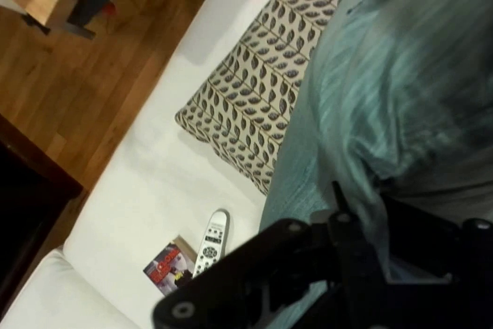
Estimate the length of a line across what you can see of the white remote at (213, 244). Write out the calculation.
Actual size ~ 5.0 cm
Endpoints: (202, 240), (224, 248)
Size in the image = sqrt((224 - 202)**2 + (248 - 240)**2) = 23 px
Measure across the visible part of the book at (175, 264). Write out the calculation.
Actual size ~ 11.3 cm
Endpoints: (155, 285), (192, 248)
Size in the image = sqrt((192 - 155)**2 + (285 - 248)**2) = 52 px
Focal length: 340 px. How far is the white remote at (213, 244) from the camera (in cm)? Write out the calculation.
Depth = focal length * actual size / size in the image = 340 * 5.0 / 23 = 73.9 cm
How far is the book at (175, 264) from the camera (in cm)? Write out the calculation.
Depth = focal length * actual size / size in the image = 340 * 11.3 / 52 = 73.9 cm
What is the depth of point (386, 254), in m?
0.130
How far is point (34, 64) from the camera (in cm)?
136.0
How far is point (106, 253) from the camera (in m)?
0.812
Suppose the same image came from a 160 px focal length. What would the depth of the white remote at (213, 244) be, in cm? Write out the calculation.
Depth = focal length * actual size / size in the image = 160 * 5.0 / 23 = 34.8 cm
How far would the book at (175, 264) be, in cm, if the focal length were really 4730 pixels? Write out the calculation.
Depth = focal length * actual size / size in the image = 4730 * 11.3 / 52 = 1027.9 cm
